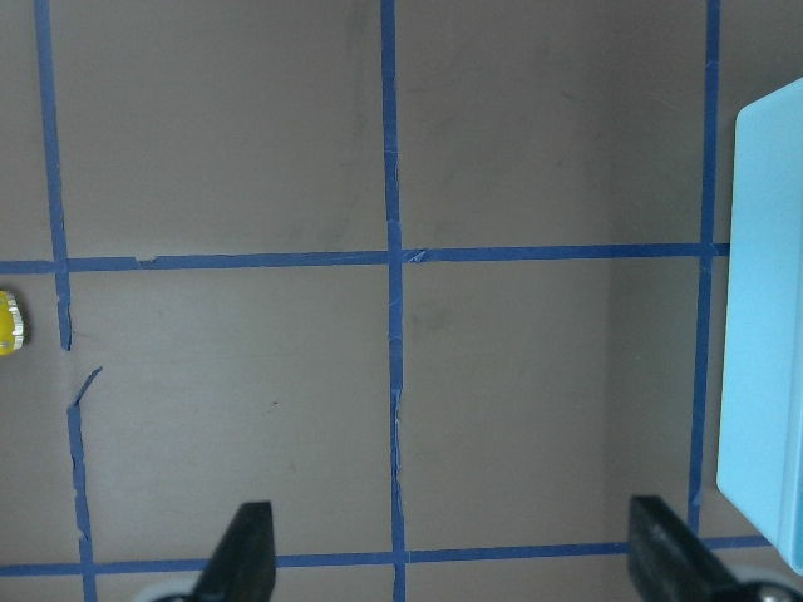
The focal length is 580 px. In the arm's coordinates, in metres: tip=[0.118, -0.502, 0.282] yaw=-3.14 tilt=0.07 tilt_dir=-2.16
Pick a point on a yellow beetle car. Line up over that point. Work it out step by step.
Yellow beetle car: at (13, 329)
Where the gripper would land: (407, 355)
Offset right in the image ≈ -0.286 m
Offset up in the image ≈ 0.029 m
Image right, in the arm's axes = (cos(yaw), sin(yaw)) = (cos(-3.14), sin(-3.14)) = (-1.000, -0.002)
Image up, in the arm's axes = (-sin(yaw), cos(yaw)) = (0.002, -1.000)
Move = offset right × image right + offset up × image up = -0.286 × (-1.000, -0.002) + 0.029 × (0.002, -1.000) = (0.286, -0.028) m
New position = tip + move = (0.118, -0.502) + (0.286, -0.028) = (0.404, -0.530) m
Distance to move = √(0.286² + (-0.028)²) = 0.287 m
Lined up to begin with (within 0.02 m)? 0.287 ≥ 0.02, so no
